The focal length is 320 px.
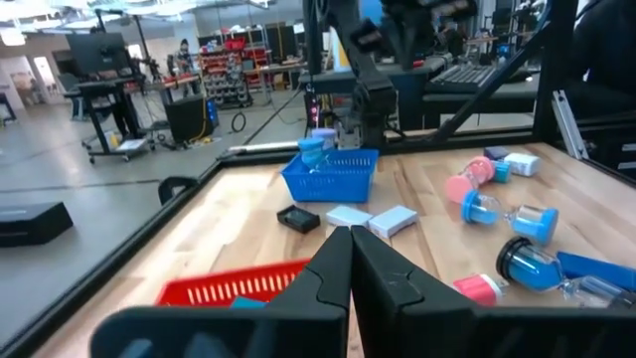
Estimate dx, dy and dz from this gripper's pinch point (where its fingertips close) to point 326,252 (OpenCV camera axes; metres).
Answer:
(-0.009, -0.001, -0.027)

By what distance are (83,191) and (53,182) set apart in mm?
709

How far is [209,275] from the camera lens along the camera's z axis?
0.986ft

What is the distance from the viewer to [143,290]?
38.0cm

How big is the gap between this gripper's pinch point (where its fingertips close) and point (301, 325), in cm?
7.6

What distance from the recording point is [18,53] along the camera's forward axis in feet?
14.85

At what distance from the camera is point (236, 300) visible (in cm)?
29.9

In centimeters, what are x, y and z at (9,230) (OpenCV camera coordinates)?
(-222.4, 34.5, 227.4)

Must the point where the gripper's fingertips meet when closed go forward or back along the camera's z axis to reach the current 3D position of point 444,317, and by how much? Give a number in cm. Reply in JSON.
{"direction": "back", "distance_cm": 6.6}

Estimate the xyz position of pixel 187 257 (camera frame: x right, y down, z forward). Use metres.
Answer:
(-0.182, 0.102, 0.437)

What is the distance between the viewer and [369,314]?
0.08 metres

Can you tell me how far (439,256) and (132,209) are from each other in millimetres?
2876

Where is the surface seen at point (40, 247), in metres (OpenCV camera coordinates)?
(-1.988, 0.462, 2.253)

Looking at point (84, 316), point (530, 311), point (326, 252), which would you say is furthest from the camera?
point (84, 316)

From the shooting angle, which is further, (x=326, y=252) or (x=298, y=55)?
(x=298, y=55)

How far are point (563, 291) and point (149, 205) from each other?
293.8 cm

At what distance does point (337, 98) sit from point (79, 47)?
3623 millimetres

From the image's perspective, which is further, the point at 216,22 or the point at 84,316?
the point at 216,22

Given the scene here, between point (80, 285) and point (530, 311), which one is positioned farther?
point (80, 285)

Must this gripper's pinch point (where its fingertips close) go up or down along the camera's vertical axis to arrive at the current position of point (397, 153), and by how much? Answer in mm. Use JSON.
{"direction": "up", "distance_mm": 82}

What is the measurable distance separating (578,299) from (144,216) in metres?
2.79

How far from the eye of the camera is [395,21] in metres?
0.48

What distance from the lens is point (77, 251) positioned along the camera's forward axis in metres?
2.16

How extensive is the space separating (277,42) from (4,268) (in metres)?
4.37

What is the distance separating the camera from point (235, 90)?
5264 millimetres

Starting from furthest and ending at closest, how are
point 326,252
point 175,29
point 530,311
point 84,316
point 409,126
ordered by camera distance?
point 175,29 > point 409,126 > point 84,316 > point 326,252 > point 530,311

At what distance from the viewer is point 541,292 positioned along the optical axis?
1.006ft
